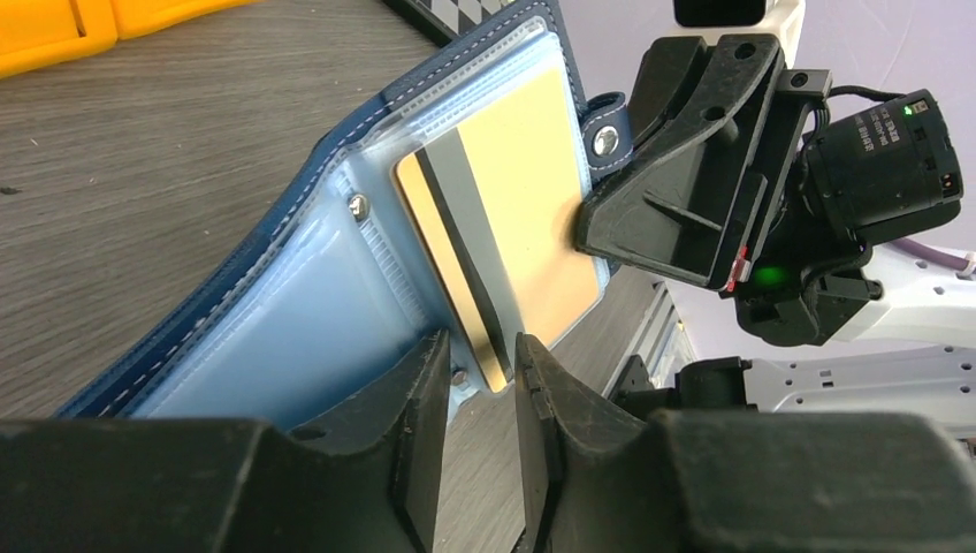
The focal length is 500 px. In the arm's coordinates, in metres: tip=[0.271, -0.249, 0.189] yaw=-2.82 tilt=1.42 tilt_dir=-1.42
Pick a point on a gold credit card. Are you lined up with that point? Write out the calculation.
Gold credit card: at (489, 181)
Going straight down, the gripper lands at: (477, 339)
Error right in the image ≈ -0.026 m, after correcting for the viewing angle (in raw pixels, the point is right of the landing spot)
Error up in the image ≈ 0.029 m
Image right, in the arm's axes = (cos(yaw), sin(yaw)) = (cos(-2.82), sin(-2.82)) = (-0.949, -0.316)
Image up, in the arm's axes = (-sin(yaw), cos(yaw)) = (0.316, -0.949)
Move = error right × image right + error up × image up = -0.026 × (-0.949, -0.316) + 0.029 × (0.316, -0.949) = (0.034, -0.019) m
Goal = tip + move = (0.271, -0.249) + (0.034, -0.019) = (0.305, -0.268) m
Distance to move = √(0.034² + (-0.019)²) = 0.039 m
Lined up (within 0.02 m)? 0.039 ≥ 0.02, so no
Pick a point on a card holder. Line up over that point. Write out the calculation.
Card holder: at (327, 294)
Going straight down, the gripper lands at: (477, 339)
Error right in the image ≈ -0.052 m
Error up in the image ≈ -0.004 m
Image right, in the arm's axes = (cos(yaw), sin(yaw)) = (cos(-2.82), sin(-2.82)) = (-0.949, -0.316)
Image up, in the arm's axes = (-sin(yaw), cos(yaw)) = (0.316, -0.949)
Move = error right × image right + error up × image up = -0.052 × (-0.949, -0.316) + (-0.004) × (0.316, -0.949) = (0.048, 0.020) m
Goal = tip + move = (0.271, -0.249) + (0.048, 0.020) = (0.319, -0.229) m
Distance to move = √(0.048² + 0.020²) = 0.052 m
Lined up already (within 0.02 m)? 0.052 ≥ 0.02, so no
